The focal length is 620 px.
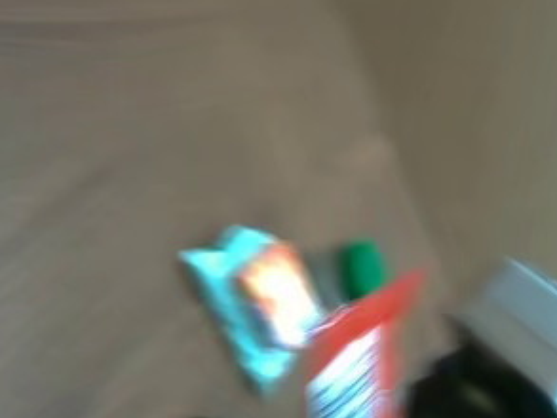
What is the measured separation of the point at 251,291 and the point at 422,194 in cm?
56.4

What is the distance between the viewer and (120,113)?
0.47 meters

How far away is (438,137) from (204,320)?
22.59 inches

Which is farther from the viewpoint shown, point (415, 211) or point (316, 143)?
point (415, 211)

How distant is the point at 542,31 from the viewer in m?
0.82

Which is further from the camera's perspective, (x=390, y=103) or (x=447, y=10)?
(x=390, y=103)

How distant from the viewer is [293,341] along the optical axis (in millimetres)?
482

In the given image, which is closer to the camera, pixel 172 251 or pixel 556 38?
pixel 172 251

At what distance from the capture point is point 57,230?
391 millimetres

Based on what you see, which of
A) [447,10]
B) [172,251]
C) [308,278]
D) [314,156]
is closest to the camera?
[172,251]

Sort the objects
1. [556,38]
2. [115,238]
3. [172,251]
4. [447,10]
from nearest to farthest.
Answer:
1. [115,238]
2. [172,251]
3. [556,38]
4. [447,10]

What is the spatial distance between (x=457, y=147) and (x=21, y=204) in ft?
2.25

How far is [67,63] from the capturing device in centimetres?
43.8

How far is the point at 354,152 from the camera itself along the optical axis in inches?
32.04

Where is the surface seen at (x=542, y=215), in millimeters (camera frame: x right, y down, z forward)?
(401, 9, 890)

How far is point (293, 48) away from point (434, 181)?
1.106 ft

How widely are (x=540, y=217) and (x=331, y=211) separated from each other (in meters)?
0.39

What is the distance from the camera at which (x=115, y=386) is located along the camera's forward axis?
0.39m

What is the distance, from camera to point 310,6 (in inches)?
32.62

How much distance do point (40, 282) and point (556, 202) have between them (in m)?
0.75

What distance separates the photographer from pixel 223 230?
0.53 meters

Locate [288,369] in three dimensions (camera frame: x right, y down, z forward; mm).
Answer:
(9, 142, 546)

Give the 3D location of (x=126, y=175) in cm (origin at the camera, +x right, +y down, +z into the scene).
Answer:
(-10.3, -2.3, 45.2)
